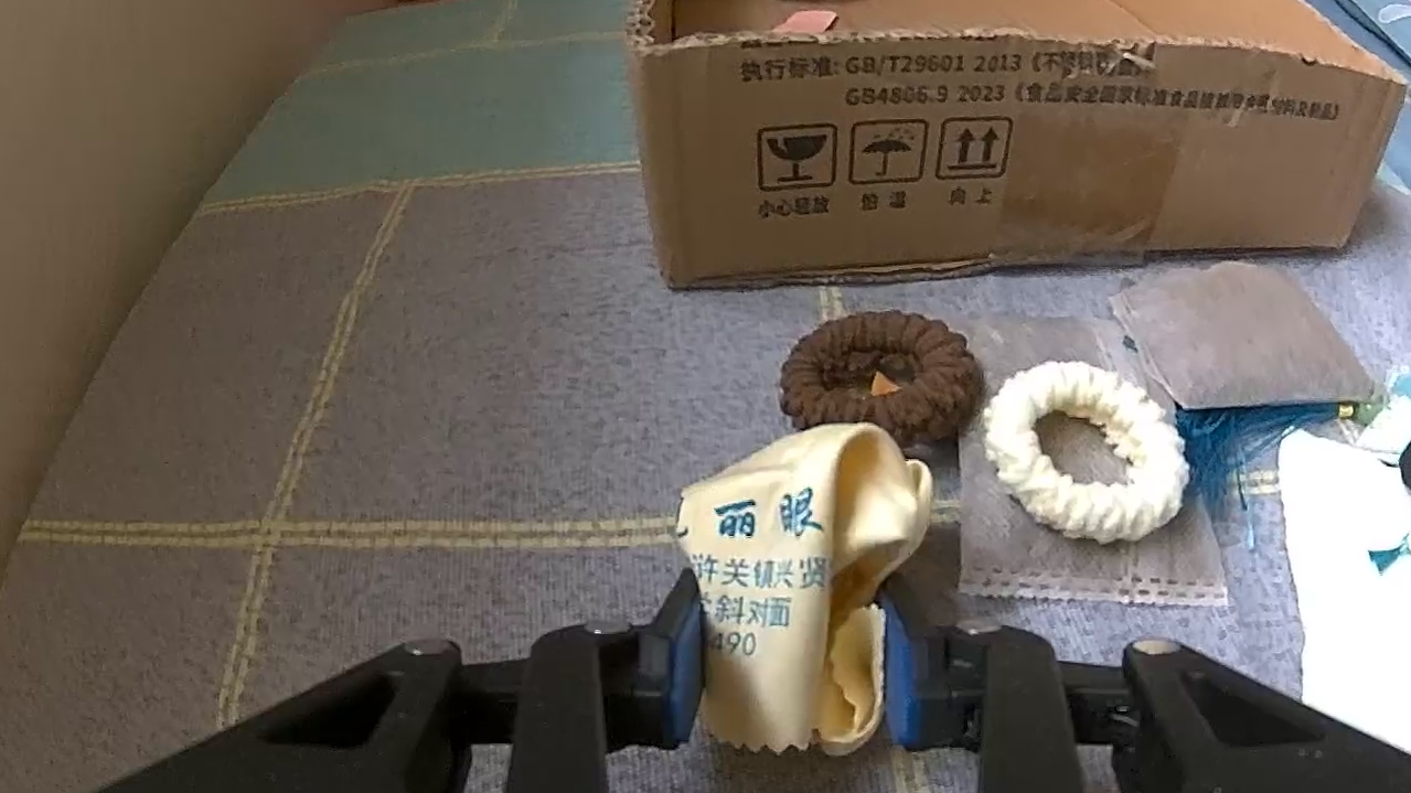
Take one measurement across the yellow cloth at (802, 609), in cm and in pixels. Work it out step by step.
True size ≈ 5.2 cm
Endpoints: (800, 751), (806, 430)
Size in pixels = √((806 − 800)² + (751 − 430)²) = 321 px
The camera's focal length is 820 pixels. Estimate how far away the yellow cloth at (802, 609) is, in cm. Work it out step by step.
Distance = focal length × true size / size in pixels = 820 × 5.2 / 321 = 13.3 cm
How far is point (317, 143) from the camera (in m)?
0.302
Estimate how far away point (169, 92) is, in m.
0.268
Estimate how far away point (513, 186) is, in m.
0.275
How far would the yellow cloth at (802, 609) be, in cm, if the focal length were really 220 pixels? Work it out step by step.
Distance = focal length × true size / size in pixels = 220 × 5.2 / 321 = 3.6 cm
